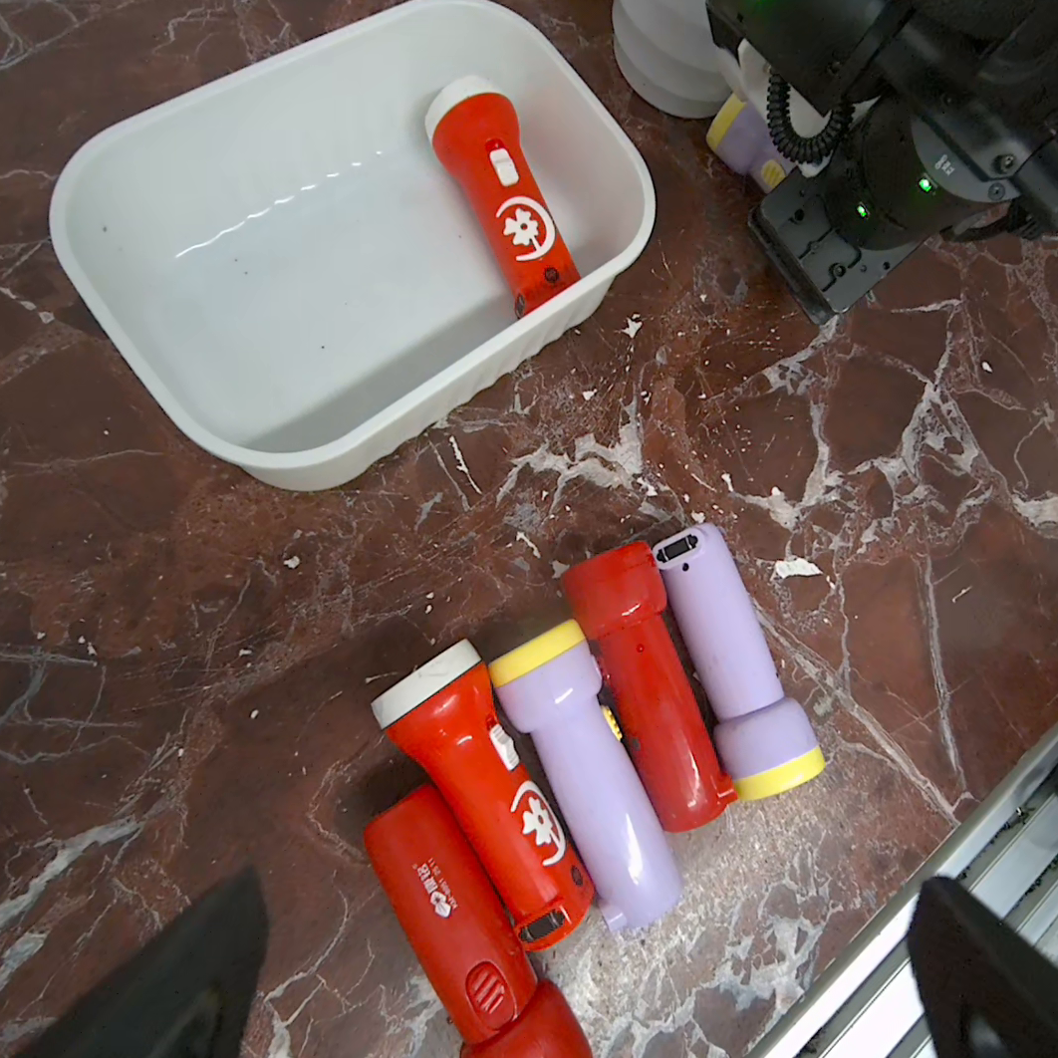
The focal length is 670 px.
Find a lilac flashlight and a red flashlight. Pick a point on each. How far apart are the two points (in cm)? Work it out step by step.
Lilac flashlight: pixel (764, 737), depth: about 29.9 cm
Red flashlight: pixel (612, 588), depth: about 30.2 cm
Gap across the image: about 9.2 cm
Depth gap = 30.2 - 29.9 = 0.3 cm
Distance = sqrt(gap across the image^2 + depth gap^2) = sqrt(9.2^2 + 0.3^2) = 9.2 cm
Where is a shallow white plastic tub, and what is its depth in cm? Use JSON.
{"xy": [266, 239], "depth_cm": 34.4}
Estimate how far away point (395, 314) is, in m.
0.352
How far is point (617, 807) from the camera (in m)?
0.284
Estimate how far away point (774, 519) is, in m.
0.376
